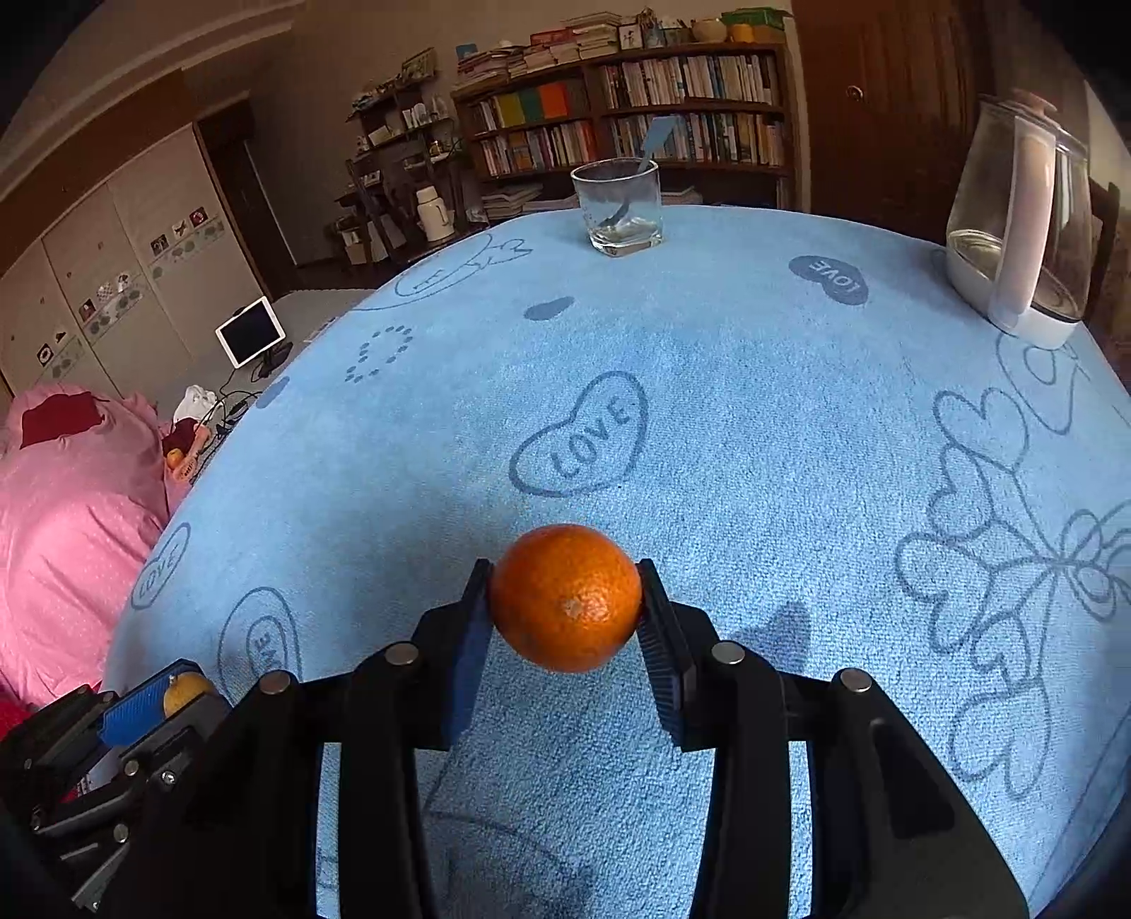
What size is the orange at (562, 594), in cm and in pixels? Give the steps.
Actual span: about 3.7 cm
Edges: (512, 544), (618, 650)
Span in the image = sqrt((618 - 512)^2 + (650 - 544)^2) = 150 px
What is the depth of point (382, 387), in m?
0.267
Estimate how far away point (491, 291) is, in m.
0.327
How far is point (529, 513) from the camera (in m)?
0.183
